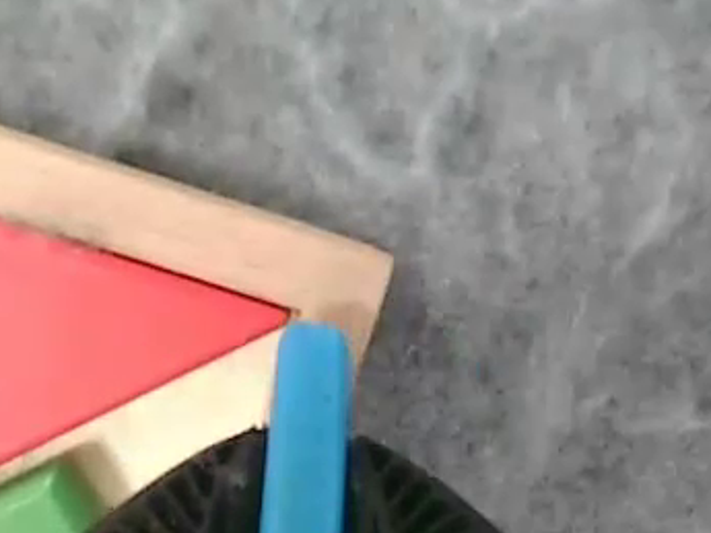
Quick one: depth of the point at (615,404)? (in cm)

13.9 cm

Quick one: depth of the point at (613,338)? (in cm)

13.7 cm

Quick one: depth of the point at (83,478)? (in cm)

13.2 cm

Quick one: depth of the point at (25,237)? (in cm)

12.0 cm

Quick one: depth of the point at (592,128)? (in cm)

13.2 cm

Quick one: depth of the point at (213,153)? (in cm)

13.0 cm

